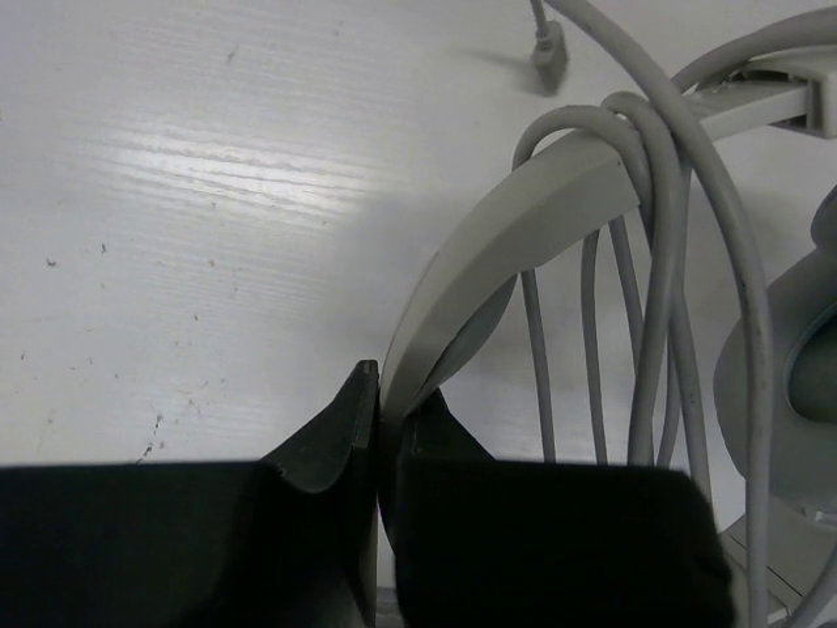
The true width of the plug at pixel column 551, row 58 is 0.7 inches.
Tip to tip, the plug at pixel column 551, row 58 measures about 1.1 inches.
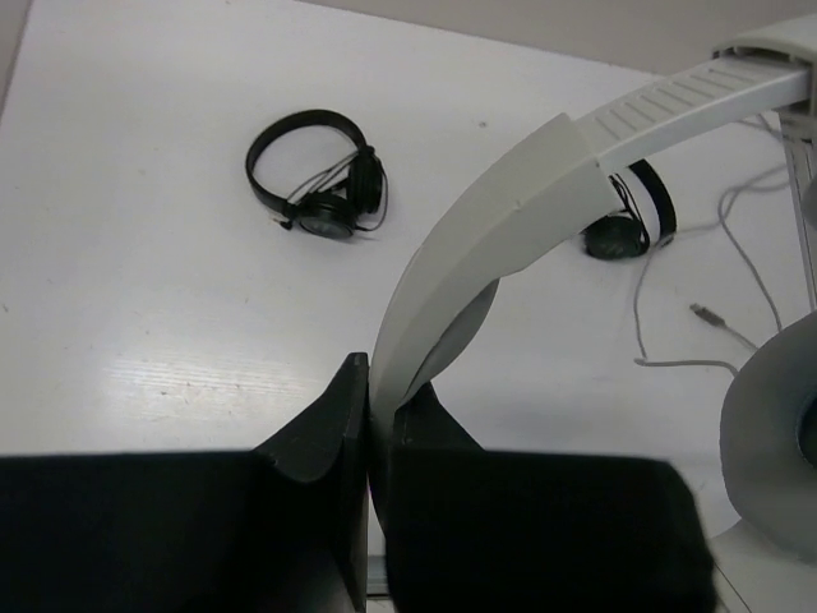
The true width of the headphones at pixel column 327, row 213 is 5.6 inches.
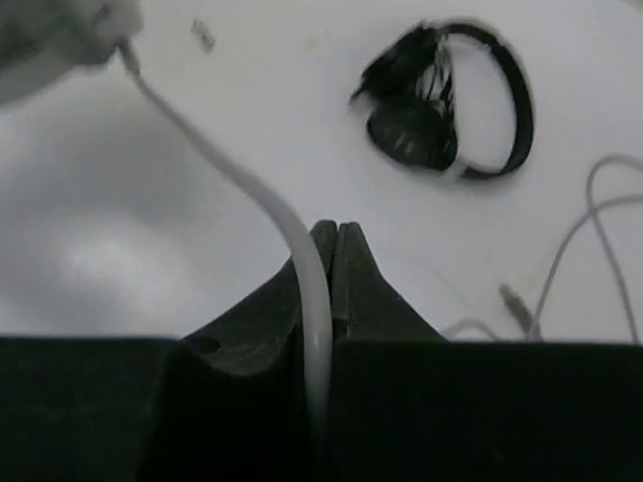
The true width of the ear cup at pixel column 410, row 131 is 3.0 inches.
